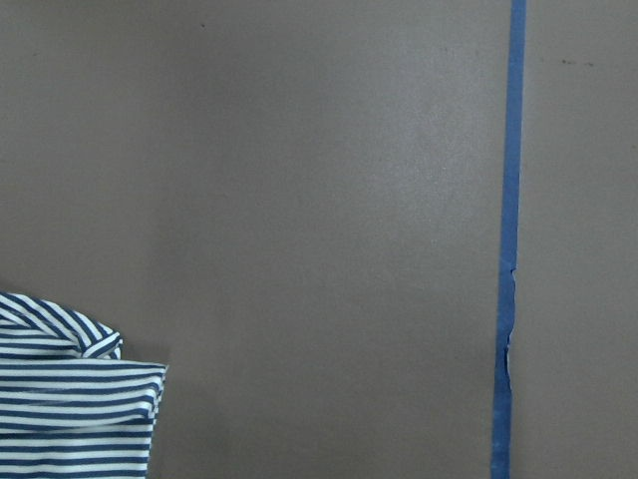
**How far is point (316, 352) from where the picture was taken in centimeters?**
26.4cm

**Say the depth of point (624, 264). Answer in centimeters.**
27.5cm

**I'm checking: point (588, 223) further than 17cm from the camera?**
Yes

